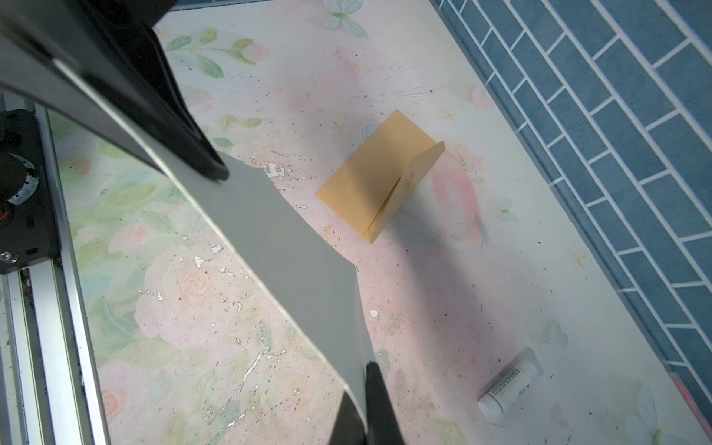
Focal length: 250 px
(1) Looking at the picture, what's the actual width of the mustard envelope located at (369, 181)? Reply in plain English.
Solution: The width across the mustard envelope located at (369, 181) works out to 11.2 centimeters.
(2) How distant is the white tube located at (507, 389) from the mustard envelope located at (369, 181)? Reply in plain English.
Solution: Going straight from the mustard envelope located at (369, 181) to the white tube located at (507, 389) covers 33.0 centimeters.
